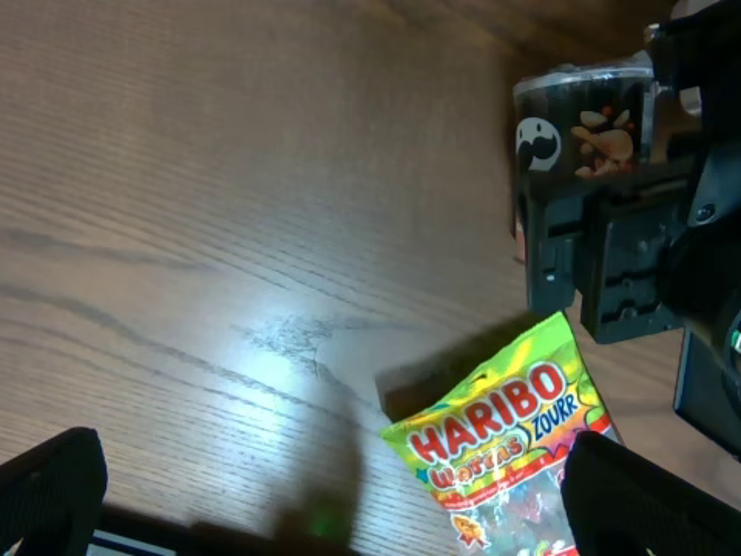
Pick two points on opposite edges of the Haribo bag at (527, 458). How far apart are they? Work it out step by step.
Physical size ≈ 12.4 cm
Edges: (449, 511), (603, 407)
Size in pixels = √((603 - 449)² + (511 - 407)²) = 186 px
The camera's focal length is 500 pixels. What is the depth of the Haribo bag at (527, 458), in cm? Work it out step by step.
Distance from the camera = focal length · physical size / size in pixels = 500 · 12.4 / 186 = 33.3 cm
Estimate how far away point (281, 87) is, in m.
0.32
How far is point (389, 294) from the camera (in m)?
0.34
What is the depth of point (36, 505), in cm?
7.5
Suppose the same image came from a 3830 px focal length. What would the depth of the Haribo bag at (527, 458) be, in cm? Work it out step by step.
Distance from the camera = focal length · physical size / size in pixels = 3830 · 12.4 / 186 = 255.3 cm
